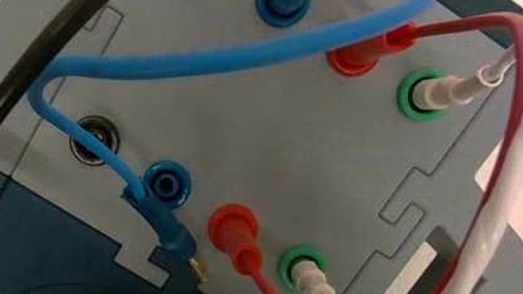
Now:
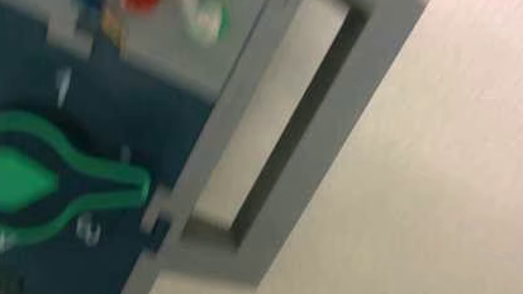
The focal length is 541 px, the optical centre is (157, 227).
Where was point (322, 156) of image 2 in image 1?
out of view
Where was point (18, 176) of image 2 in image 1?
out of view
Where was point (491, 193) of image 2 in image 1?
out of view
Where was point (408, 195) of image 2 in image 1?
out of view
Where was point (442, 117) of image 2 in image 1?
out of view
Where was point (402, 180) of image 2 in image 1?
out of view
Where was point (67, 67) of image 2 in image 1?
out of view
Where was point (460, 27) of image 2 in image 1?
out of view
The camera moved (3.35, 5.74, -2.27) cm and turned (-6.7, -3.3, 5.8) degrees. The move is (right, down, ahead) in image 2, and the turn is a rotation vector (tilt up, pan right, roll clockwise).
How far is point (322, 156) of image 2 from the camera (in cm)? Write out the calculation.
Match in image 1: out of view, so can't triangulate
Estimated depth ≈ 18.9 cm
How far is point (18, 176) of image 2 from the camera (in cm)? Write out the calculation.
Match in image 1: out of view, so can't triangulate
Estimated depth ≈ 17.6 cm
